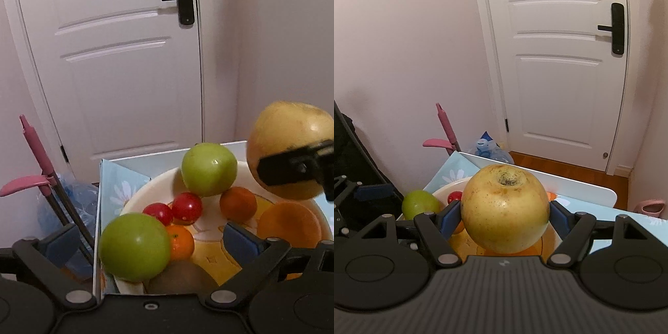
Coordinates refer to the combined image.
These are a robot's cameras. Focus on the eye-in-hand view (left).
Tell me the distance from the viewpoint to the pink-handled mop at column 39, row 153.
I'd estimate 36.2 cm.
Tell me the distance from the viewpoint to point column 60, row 129.
I'd estimate 117.3 cm.
Tell me the distance from the viewpoint to the white door at column 117, row 50.
I'd estimate 98.8 cm.
Tell me the distance from the viewpoint to the cream bowl at column 151, row 186.
I'd estimate 25.5 cm.
Tell me the distance from the viewpoint to the brown kiwi at column 181, row 278.
I'd estimate 16.5 cm.
Tell me the distance from the viewpoint to point column 89, row 94.
I'd estimate 109.0 cm.
In three-dimensional space, how far apart are the brown kiwi at column 181, row 278 and the white door at column 117, row 50?
roughly 103.9 cm
